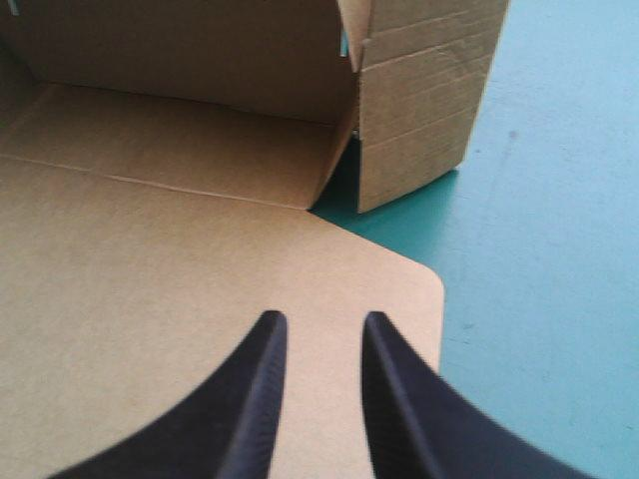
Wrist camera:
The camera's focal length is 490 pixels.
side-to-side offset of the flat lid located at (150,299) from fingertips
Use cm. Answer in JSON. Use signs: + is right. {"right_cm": -10.0}
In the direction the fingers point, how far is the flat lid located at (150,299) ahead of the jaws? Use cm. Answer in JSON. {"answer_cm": 15.1}
